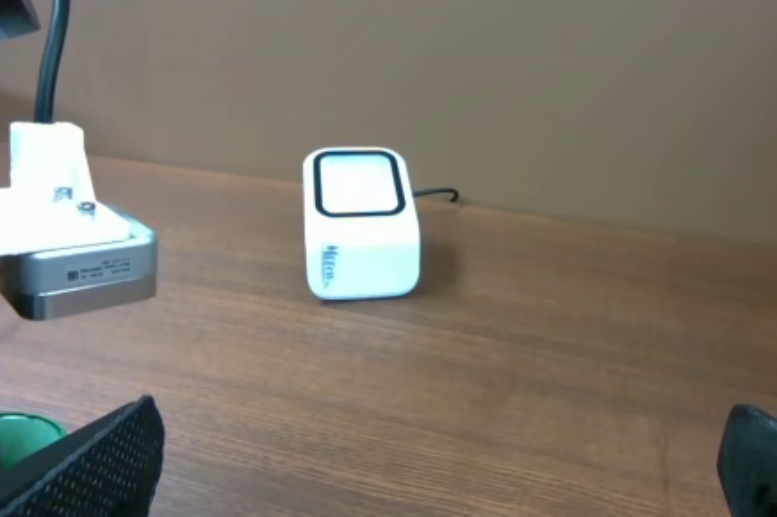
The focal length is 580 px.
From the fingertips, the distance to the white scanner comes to 36.1 cm.
